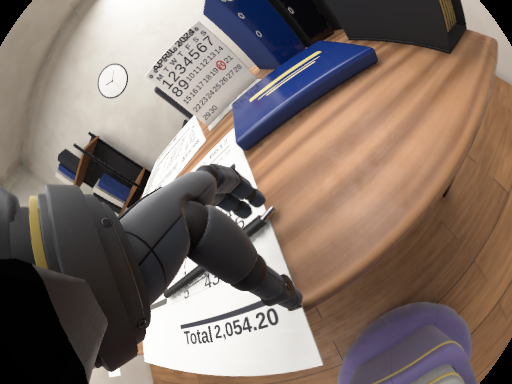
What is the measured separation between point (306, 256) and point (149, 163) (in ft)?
8.06

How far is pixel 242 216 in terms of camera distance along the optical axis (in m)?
0.18

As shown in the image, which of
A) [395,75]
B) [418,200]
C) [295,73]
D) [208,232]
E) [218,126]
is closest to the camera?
[208,232]

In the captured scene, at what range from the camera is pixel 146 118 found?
1.72m

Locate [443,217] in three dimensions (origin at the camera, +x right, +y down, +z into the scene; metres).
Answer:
(0.885, 0.120, 0.494)

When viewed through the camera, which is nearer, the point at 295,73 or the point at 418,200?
the point at 418,200

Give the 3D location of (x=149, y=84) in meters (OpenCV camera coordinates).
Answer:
(-1.203, -1.215, 1.495)

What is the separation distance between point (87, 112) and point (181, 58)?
211.9cm

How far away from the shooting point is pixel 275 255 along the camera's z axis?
192mm

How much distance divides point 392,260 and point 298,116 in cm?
77.9

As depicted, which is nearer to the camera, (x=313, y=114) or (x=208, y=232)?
(x=208, y=232)

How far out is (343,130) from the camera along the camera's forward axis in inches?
8.43

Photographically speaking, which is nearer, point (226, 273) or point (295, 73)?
point (226, 273)

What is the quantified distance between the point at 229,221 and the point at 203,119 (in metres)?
0.61

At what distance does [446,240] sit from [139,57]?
9.350 feet

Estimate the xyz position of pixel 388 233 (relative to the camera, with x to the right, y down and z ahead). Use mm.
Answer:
(119, 37, 126)

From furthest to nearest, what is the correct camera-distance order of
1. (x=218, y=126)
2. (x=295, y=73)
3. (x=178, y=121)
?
1. (x=178, y=121)
2. (x=218, y=126)
3. (x=295, y=73)

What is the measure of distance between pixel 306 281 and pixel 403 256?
0.78 metres

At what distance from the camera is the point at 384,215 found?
13.6 centimetres

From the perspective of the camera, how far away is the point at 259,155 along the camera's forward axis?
31.4 cm

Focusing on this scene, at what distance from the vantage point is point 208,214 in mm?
75

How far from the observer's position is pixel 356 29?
26.3 cm

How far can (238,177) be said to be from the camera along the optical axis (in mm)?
149
